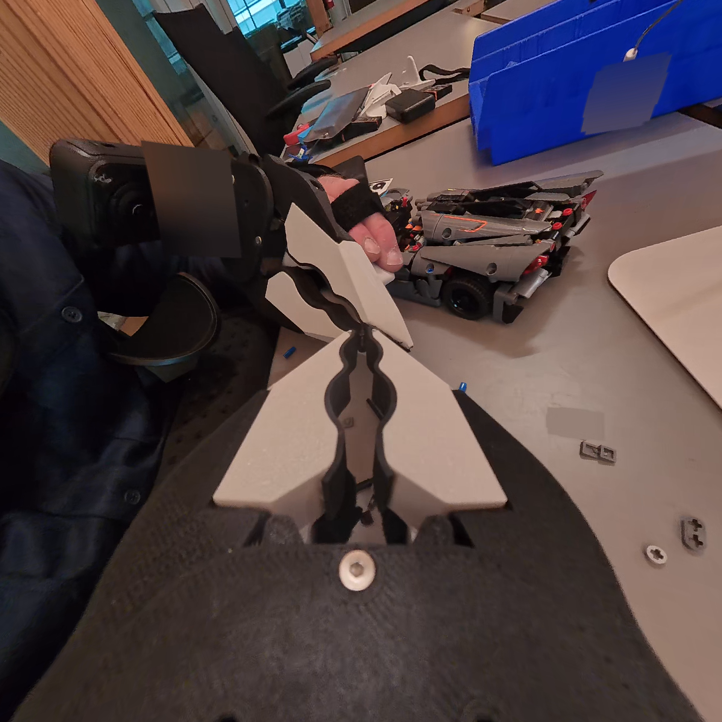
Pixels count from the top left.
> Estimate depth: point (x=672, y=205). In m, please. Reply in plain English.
The depth is 0.272 m.
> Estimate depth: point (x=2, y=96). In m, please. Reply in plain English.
The depth is 0.449 m.
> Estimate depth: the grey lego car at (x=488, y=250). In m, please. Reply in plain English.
The depth is 0.228 m.
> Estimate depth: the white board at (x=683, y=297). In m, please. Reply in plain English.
The depth is 0.217 m.
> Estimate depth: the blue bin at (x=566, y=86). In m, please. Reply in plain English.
The depth is 0.337 m.
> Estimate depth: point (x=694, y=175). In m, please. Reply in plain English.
The depth is 0.284 m.
